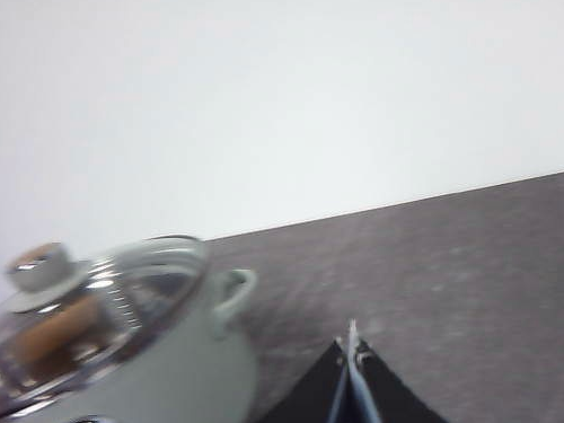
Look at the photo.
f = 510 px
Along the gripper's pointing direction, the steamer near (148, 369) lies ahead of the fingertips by 0.179 metres.
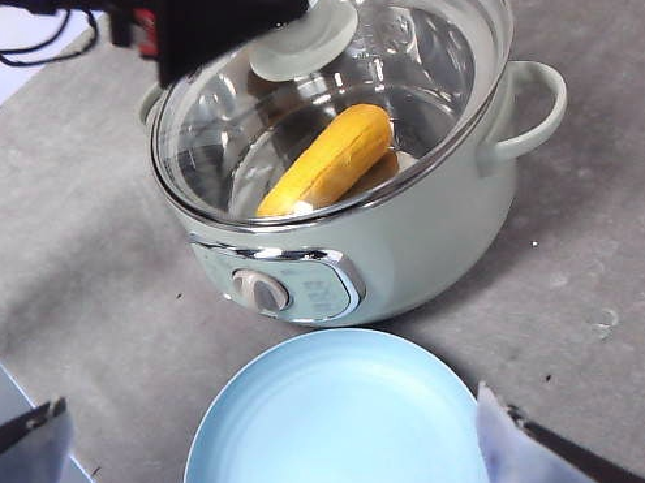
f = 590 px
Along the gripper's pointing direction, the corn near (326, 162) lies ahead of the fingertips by 0.313 metres.
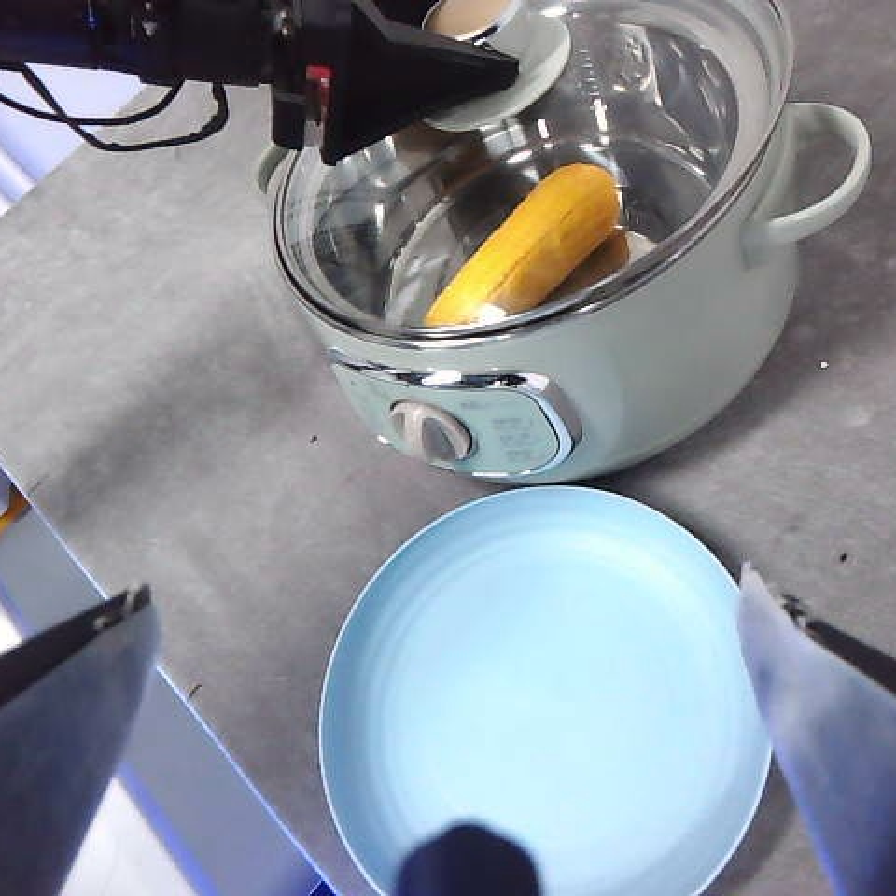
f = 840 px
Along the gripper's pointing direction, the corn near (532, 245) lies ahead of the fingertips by 0.314 metres.
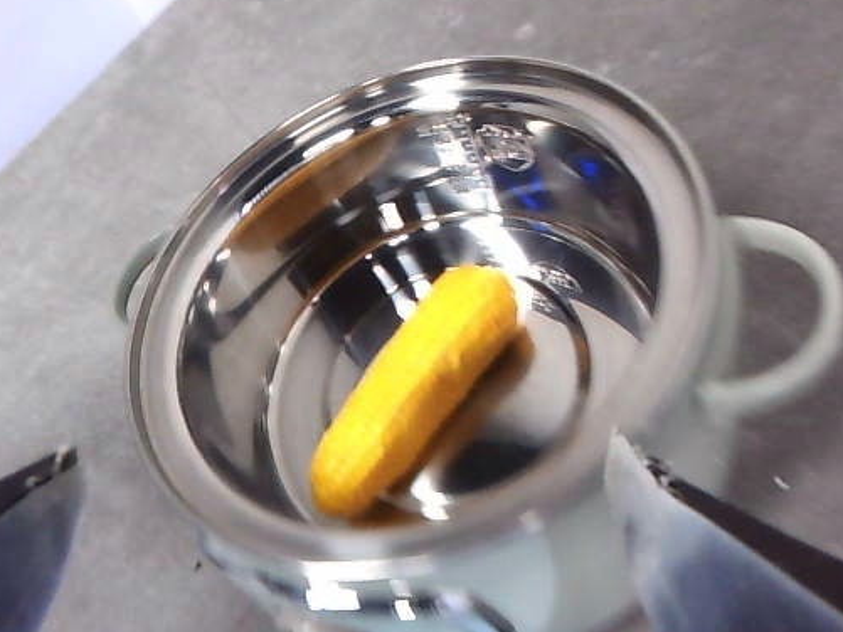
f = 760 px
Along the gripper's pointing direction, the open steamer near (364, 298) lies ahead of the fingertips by 0.271 metres.
